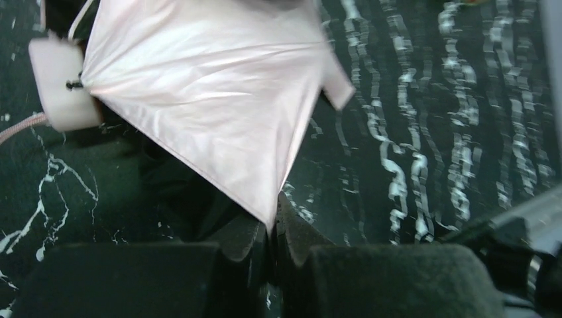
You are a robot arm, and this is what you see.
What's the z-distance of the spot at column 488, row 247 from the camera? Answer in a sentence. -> Measured from the camera, the spot at column 488, row 247 is 36.8 centimeters away.
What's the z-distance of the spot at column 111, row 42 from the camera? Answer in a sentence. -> Measured from the camera, the spot at column 111, row 42 is 13.4 centimeters away.
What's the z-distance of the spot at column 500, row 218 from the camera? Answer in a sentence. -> Measured from the camera, the spot at column 500, row 218 is 40.0 centimeters away.
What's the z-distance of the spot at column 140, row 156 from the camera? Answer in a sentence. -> Measured from the camera, the spot at column 140, row 156 is 21.3 centimeters away.
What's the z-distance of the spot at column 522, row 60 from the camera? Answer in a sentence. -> Measured from the camera, the spot at column 522, row 60 is 42.8 centimeters away.
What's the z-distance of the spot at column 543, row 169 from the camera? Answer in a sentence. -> Measured from the camera, the spot at column 543, row 169 is 44.9 centimeters away.
